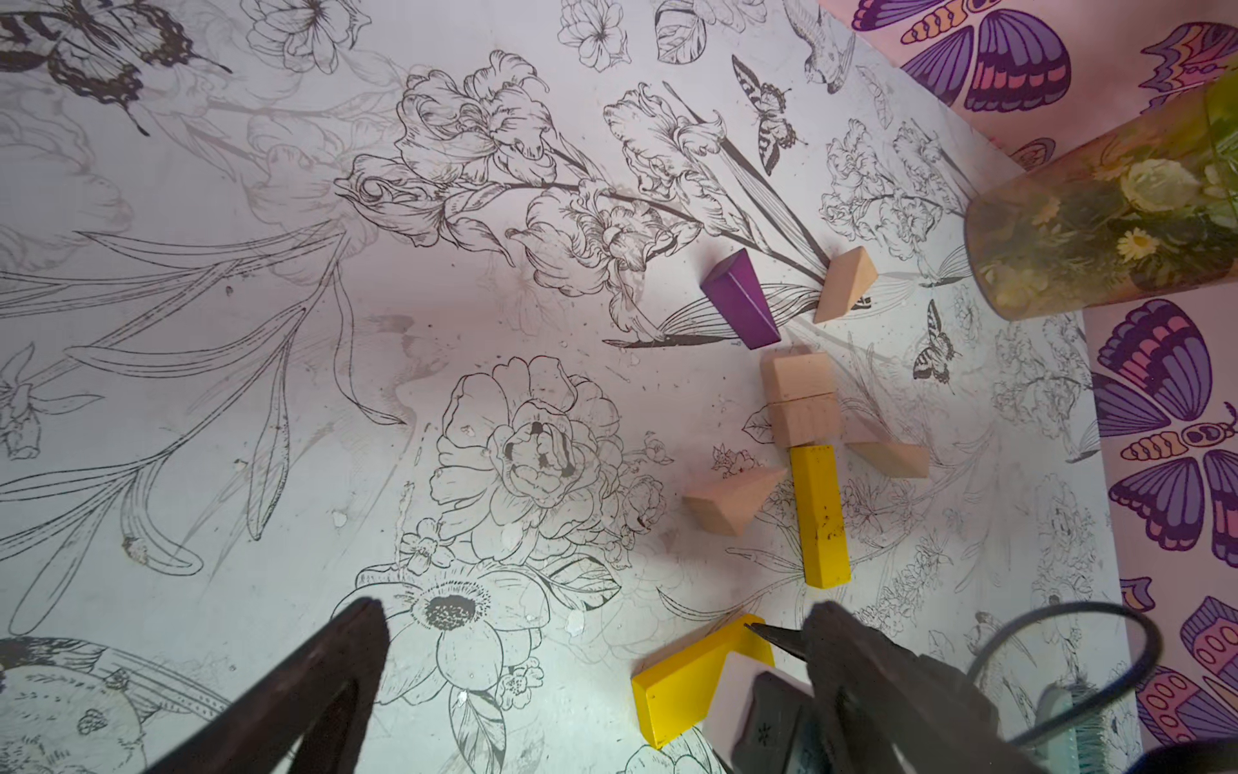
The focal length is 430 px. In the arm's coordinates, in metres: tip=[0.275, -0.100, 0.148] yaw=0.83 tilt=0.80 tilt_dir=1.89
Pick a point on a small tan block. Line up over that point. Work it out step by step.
Small tan block: pixel (853, 272)
Going straight down, the gripper lands at: (475, 543)
Error right in the image ≈ 0.279 m
Error up in the image ≈ 0.178 m
Image right, in the arm's axes = (cos(yaw), sin(yaw)) = (cos(0.83), sin(0.83)) = (0.675, 0.738)
Image up, in the arm's axes = (-sin(yaw), cos(yaw)) = (-0.738, 0.675)
Move = error right × image right + error up × image up = 0.279 × (0.675, 0.738) + 0.178 × (-0.738, 0.675) = (0.057, 0.326) m
Target = tip + move = (0.275, -0.100) + (0.057, 0.326) = (0.332, 0.226) m
Distance to move = √(0.057² + 0.326²) = 0.331 m
Lined up before moving (within 0.02 m)? 0.331 ≥ 0.02, so no
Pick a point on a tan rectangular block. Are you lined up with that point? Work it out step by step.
Tan rectangular block: pixel (806, 420)
Going straight down, the gripper lands at: (475, 543)
Error right in the image ≈ 0.227 m
Error up in the image ≈ 0.066 m
Image right, in the arm's axes = (cos(yaw), sin(yaw)) = (cos(0.83), sin(0.83)) = (0.675, 0.738)
Image up, in the arm's axes = (-sin(yaw), cos(yaw)) = (-0.738, 0.675)
Move = error right × image right + error up × image up = 0.227 × (0.675, 0.738) + 0.066 × (-0.738, 0.675) = (0.105, 0.212) m
Target = tip + move = (0.275, -0.100) + (0.105, 0.212) = (0.380, 0.112) m
Distance to move = √(0.105² + 0.212²) = 0.237 m
Lined up (within 0.02 m)? 0.237 ≥ 0.02, so no
